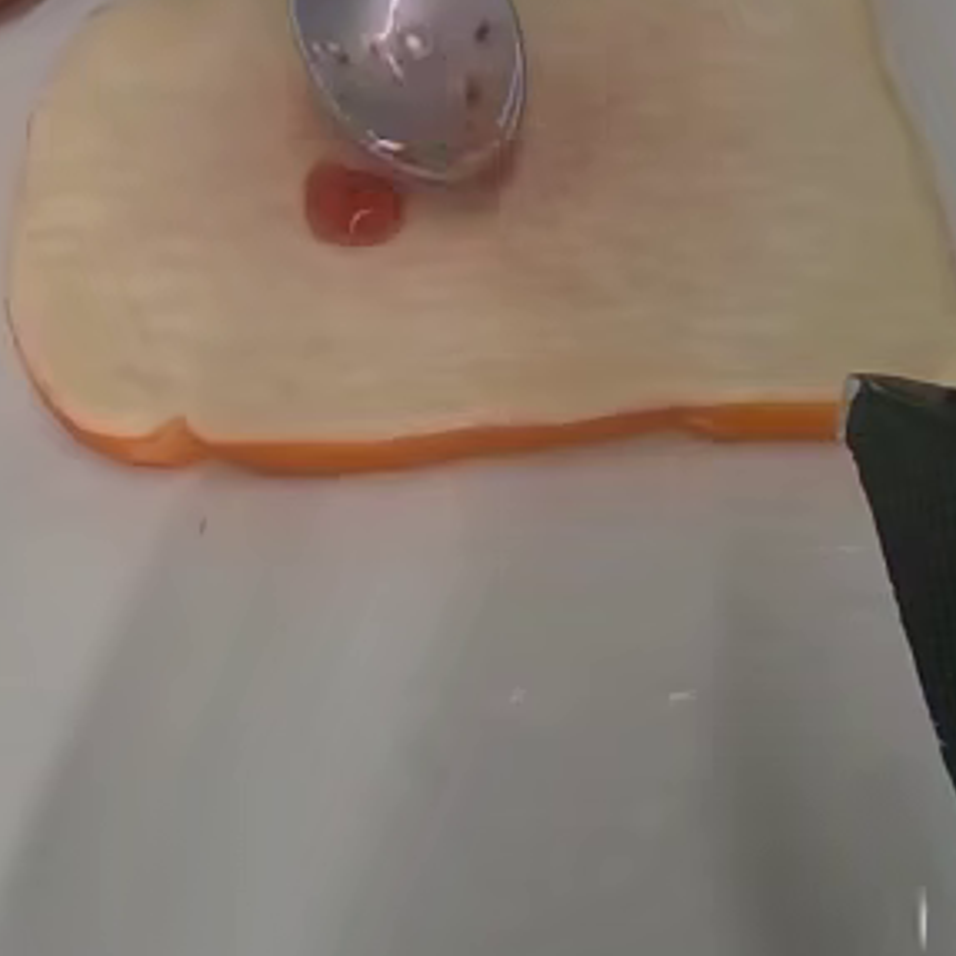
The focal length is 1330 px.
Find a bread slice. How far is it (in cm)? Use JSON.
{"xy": [704, 241], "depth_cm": 17.5}
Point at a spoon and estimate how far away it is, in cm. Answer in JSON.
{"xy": [408, 34], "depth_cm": 17.6}
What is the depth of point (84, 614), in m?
0.178
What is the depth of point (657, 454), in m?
0.170
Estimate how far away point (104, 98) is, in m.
0.221
